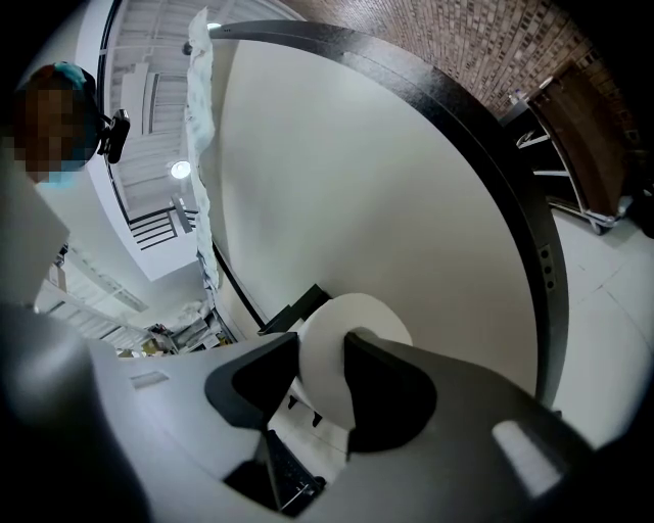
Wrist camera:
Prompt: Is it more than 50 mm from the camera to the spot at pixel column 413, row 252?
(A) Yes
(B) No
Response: A

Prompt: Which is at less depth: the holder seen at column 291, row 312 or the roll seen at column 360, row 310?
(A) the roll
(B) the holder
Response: A

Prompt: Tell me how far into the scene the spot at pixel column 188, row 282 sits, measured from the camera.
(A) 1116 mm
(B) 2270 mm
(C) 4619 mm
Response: B

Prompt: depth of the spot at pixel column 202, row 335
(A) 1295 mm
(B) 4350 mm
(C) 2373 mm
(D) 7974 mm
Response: C

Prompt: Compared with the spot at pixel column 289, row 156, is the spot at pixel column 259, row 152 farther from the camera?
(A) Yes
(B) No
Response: A

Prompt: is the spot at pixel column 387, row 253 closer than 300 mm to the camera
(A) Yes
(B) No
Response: A

